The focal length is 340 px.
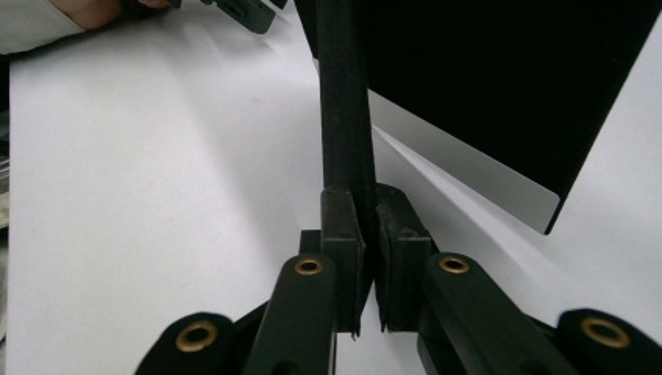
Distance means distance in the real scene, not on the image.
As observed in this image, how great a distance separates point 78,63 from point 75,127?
77 millimetres

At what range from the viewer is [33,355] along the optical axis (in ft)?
0.516

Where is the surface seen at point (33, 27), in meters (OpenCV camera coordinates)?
(-0.232, -0.125, 0.264)

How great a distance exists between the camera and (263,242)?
0.577ft

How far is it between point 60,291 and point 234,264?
0.092 m

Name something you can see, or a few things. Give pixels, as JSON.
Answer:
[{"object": "panel", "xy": [500, 86]}]

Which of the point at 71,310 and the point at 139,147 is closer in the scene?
the point at 71,310

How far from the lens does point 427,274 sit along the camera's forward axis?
70 millimetres

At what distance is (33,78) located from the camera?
0.271 meters

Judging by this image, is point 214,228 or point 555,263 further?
point 214,228

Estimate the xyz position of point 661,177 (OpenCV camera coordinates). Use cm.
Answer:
(16.9, -0.5, 17.3)

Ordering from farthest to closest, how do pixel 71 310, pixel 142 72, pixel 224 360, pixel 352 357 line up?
pixel 142 72 > pixel 71 310 > pixel 352 357 > pixel 224 360

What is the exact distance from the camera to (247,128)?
21.9cm

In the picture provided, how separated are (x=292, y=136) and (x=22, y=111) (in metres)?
0.211

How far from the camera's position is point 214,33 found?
280 mm

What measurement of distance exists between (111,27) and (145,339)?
0.915 ft

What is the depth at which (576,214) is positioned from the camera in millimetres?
167

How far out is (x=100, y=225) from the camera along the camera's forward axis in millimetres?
192
